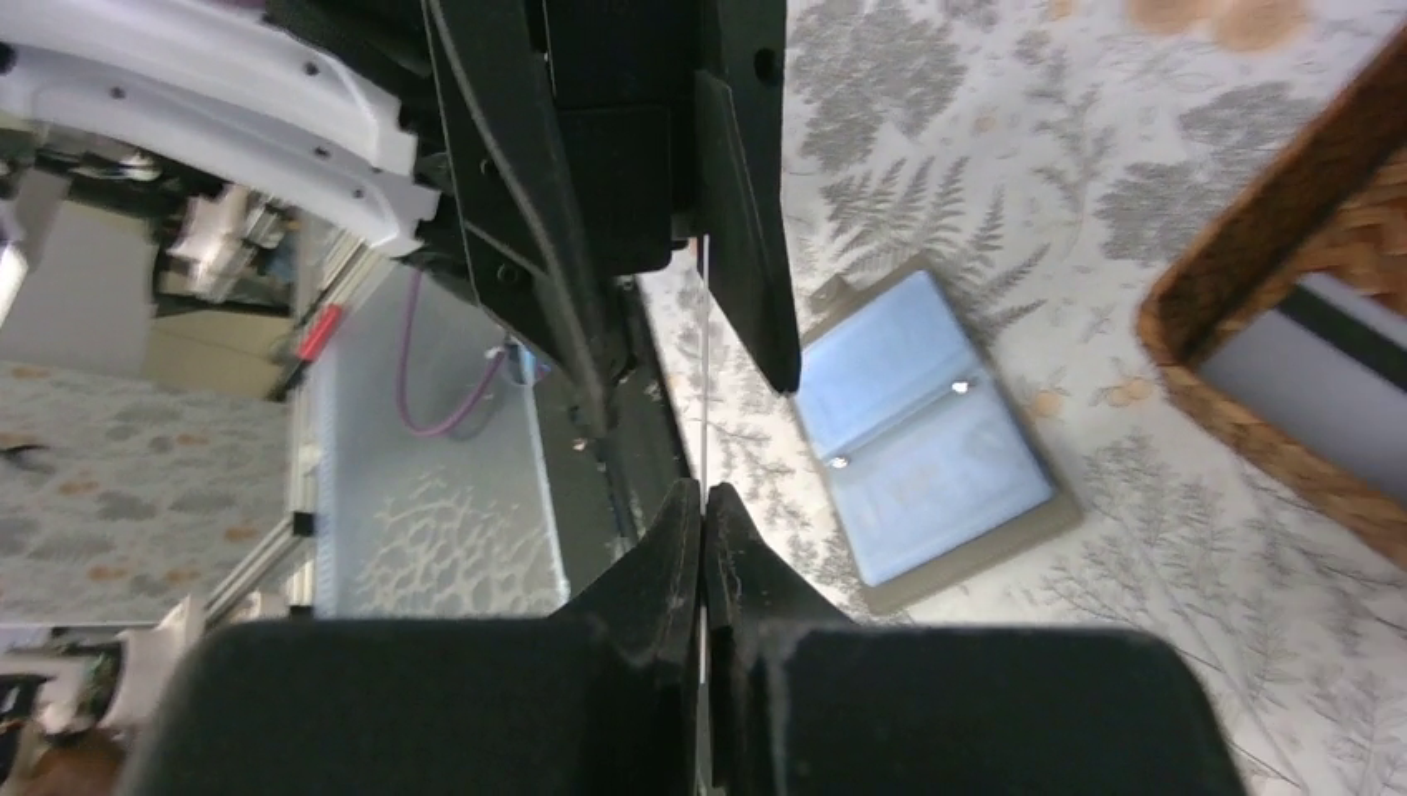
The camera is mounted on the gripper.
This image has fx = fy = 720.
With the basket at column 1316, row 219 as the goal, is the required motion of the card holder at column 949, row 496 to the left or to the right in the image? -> Right
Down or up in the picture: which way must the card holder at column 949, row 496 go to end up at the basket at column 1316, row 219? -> Up
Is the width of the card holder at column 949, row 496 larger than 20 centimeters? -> No
